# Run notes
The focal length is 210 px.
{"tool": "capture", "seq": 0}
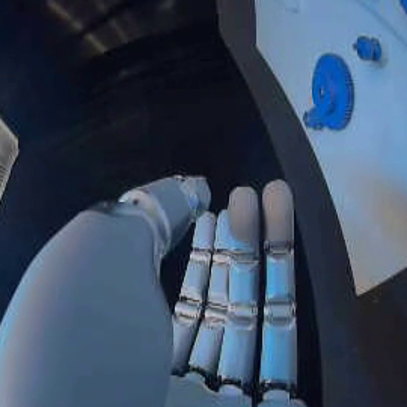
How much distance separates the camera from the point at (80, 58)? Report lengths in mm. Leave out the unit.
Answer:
1140
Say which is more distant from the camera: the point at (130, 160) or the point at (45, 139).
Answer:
point at (45, 139)
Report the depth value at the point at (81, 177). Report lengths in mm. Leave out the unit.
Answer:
946
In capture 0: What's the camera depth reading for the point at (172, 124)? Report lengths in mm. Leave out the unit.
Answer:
959
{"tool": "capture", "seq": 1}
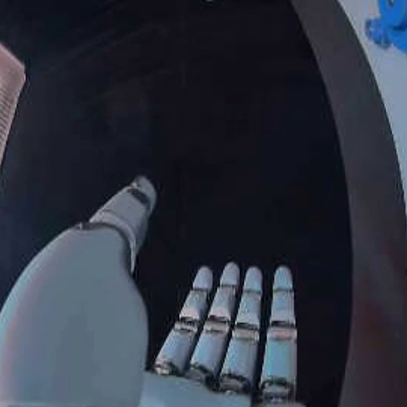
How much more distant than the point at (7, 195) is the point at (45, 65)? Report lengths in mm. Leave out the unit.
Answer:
155
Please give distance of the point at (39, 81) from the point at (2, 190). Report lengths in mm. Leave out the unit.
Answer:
688
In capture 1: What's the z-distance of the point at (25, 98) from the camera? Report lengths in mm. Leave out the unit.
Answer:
1113
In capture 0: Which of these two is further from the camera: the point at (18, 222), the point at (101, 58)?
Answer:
point at (101, 58)
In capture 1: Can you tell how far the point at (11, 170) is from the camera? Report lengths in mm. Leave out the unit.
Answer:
974
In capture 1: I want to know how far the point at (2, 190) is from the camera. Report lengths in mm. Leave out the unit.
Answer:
970
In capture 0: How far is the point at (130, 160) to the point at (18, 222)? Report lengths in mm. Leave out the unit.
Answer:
834
